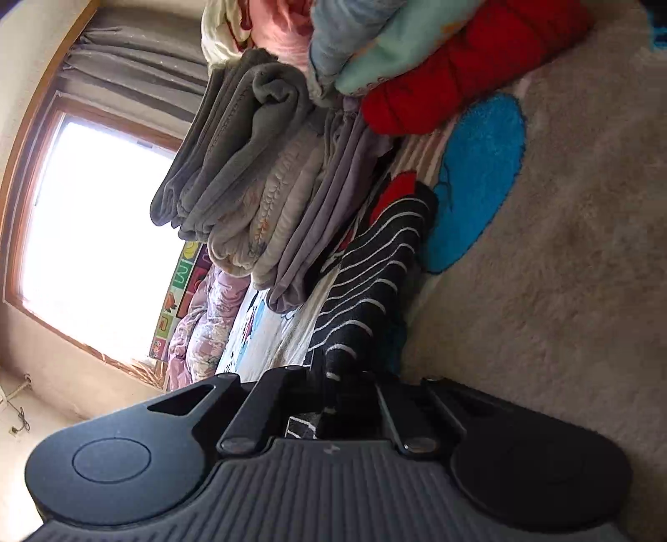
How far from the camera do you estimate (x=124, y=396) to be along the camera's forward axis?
177.5 centimetres

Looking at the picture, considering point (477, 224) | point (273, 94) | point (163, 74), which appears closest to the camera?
point (477, 224)

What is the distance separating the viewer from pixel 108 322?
5.551 ft

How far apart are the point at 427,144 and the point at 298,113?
143 millimetres

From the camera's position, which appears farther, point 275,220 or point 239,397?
point 275,220

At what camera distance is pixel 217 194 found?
0.30m

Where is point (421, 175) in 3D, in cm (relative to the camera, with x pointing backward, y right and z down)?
(-16.1, 5.1, -5.9)

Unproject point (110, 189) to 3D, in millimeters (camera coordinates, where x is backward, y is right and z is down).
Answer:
(-1527, -1367, -575)

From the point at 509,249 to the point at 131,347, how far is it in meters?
2.23

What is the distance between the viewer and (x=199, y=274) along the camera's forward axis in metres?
1.66

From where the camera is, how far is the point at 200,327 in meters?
1.46

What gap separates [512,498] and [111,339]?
2.30 metres

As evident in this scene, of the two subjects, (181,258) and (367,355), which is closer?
(367,355)

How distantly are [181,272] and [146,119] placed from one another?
0.93 metres

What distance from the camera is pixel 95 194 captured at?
1.51 metres

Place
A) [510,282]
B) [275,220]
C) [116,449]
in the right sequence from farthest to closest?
[275,220], [510,282], [116,449]

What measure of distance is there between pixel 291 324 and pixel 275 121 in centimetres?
19.5

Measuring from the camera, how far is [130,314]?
67.59 inches

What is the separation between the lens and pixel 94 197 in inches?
59.40

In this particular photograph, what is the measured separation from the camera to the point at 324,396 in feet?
0.28

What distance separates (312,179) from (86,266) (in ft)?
6.73

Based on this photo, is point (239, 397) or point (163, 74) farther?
point (163, 74)

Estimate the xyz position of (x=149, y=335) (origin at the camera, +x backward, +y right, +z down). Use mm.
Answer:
(-1771, -1180, 359)
